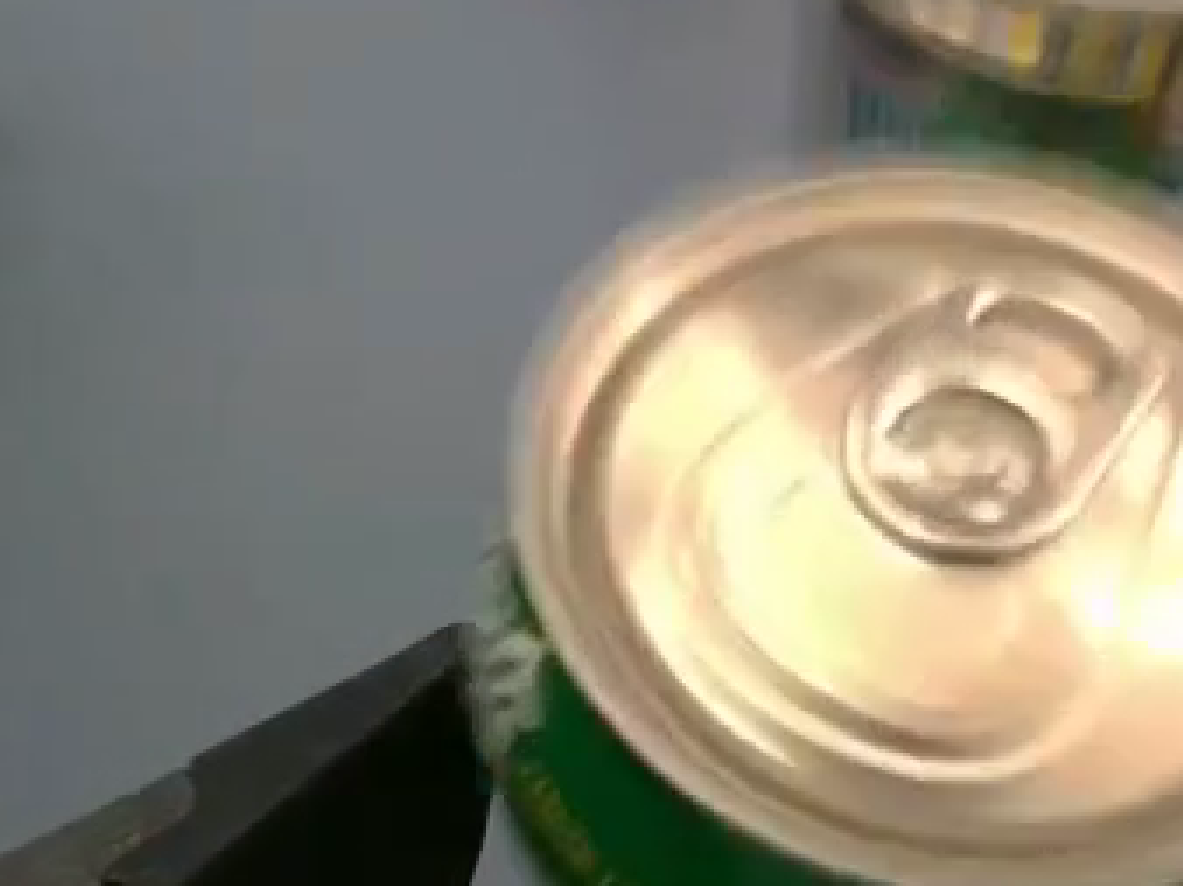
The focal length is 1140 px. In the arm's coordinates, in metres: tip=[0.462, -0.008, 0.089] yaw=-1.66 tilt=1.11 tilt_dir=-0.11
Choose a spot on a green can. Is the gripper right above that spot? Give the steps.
Green can: at (967, 684)
Spot straight below the gripper: (870, 679)
Error right in the picture ≈ 0.000 m
Error up in the picture ≈ -0.024 m
Picture right, in the arm's axes = (cos(yaw), sin(yaw)) = (cos(-1.66), sin(-1.66)) = (-0.089, -0.996)
Picture up, in the arm's axes = (-sin(yaw), cos(yaw)) = (0.996, -0.089)
Move = error right × picture right + error up × picture up = 0.000 × (-0.089, -0.996) + (-0.024) × (0.996, -0.089) = (-0.024, 0.002) m
Goal = tip + move = (0.462, -0.008) + (-0.024, 0.002) = (0.438, -0.006) m
Distance to move = √((-0.024)² + 0.002²) = 0.024 m
Lined up (within 0.02 m)? 0.024 ≥ 0.02, so no
